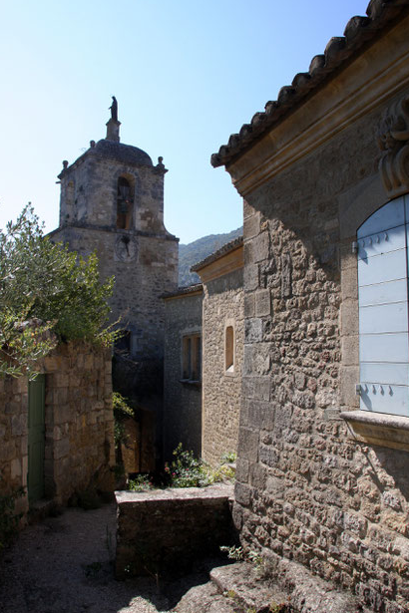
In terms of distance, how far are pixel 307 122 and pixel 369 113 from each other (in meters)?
0.64

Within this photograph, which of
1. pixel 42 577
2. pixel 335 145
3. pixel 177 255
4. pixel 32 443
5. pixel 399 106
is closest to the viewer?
pixel 399 106

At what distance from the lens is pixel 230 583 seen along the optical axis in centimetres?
416

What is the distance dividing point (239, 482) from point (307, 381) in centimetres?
146

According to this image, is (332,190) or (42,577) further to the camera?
(42,577)

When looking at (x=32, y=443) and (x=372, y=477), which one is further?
(x=32, y=443)

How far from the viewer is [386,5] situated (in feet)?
9.42

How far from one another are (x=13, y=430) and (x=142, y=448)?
45.5ft

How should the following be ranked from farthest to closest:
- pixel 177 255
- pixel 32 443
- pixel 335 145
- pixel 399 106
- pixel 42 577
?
1. pixel 177 255
2. pixel 32 443
3. pixel 42 577
4. pixel 335 145
5. pixel 399 106

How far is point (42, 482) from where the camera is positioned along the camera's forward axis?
6.89 metres

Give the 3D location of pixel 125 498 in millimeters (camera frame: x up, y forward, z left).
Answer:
(-1794, 4851, 739)

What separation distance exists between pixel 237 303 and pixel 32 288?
4634 millimetres

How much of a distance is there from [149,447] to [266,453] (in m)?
14.5

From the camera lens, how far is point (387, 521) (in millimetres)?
3168

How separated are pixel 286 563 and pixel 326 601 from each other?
0.67 m

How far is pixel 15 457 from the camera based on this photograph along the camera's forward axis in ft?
19.2

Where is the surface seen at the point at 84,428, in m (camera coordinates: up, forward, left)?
(-1.85, 7.92, 1.83)

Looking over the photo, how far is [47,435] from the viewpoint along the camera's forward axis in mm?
6954

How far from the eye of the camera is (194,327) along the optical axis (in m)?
14.8

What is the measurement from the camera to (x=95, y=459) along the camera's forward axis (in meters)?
8.28

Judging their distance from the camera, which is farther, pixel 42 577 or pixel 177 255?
pixel 177 255

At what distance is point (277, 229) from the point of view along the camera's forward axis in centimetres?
457

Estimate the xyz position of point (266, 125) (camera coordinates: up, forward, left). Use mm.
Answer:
(1538, 4389, -528)
